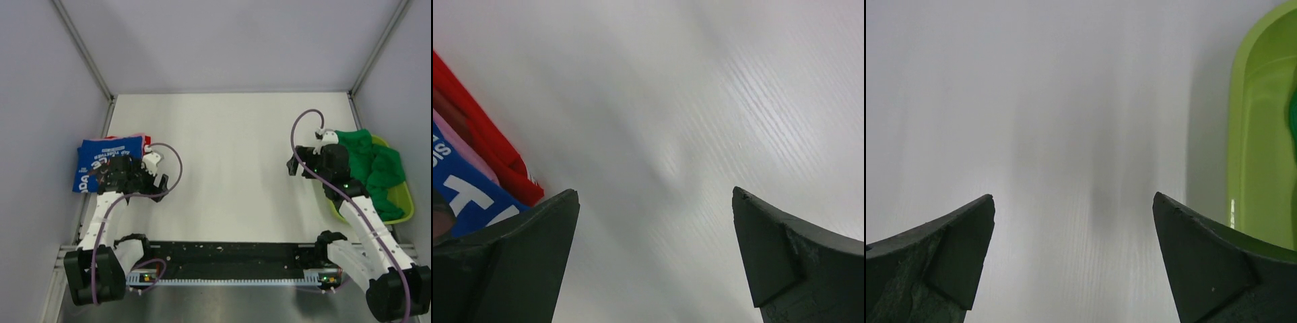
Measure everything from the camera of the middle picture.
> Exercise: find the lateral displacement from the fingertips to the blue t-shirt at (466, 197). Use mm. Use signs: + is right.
-110
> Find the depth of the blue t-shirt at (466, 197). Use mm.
153
